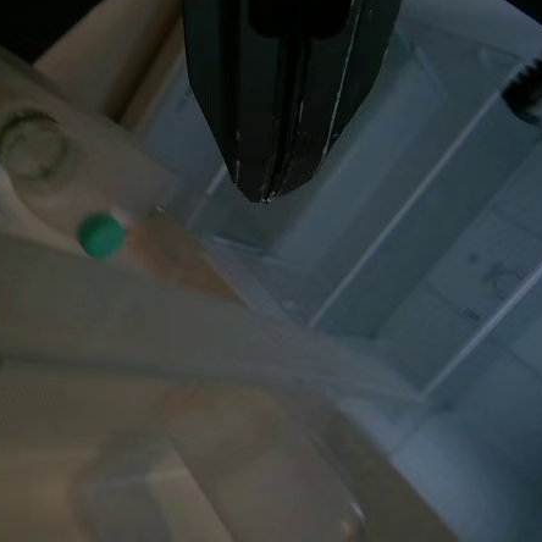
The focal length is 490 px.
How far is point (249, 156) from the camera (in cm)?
8.9
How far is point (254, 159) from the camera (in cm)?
8.9
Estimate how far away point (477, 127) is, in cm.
61.7
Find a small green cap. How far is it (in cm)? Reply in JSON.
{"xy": [99, 233], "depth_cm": 31.1}
